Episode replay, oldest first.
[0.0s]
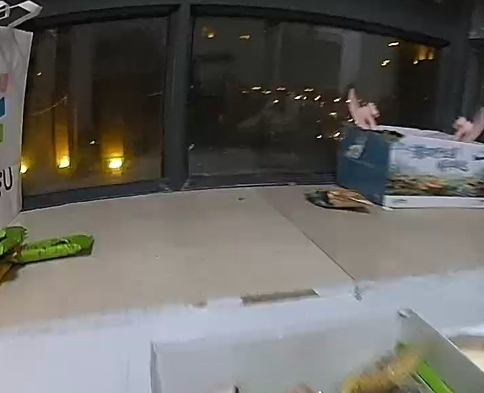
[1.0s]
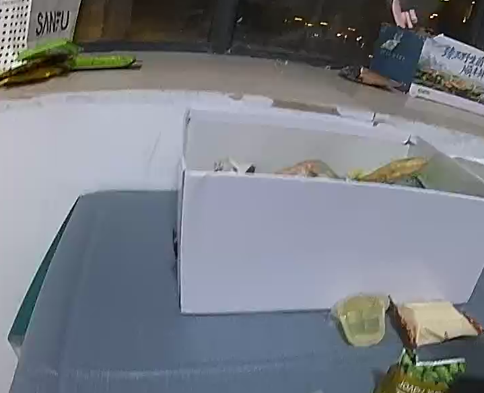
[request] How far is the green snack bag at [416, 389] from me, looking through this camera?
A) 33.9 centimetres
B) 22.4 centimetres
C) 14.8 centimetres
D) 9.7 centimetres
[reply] B)
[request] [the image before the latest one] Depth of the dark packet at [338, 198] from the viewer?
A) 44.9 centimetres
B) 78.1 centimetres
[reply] B)
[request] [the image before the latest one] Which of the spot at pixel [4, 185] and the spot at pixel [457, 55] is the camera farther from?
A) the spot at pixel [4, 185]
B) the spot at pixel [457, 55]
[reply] B)
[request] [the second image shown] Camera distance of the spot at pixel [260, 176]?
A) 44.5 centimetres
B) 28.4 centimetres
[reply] B)
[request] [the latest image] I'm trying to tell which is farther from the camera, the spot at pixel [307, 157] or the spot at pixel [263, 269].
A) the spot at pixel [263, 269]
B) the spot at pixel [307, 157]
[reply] B)
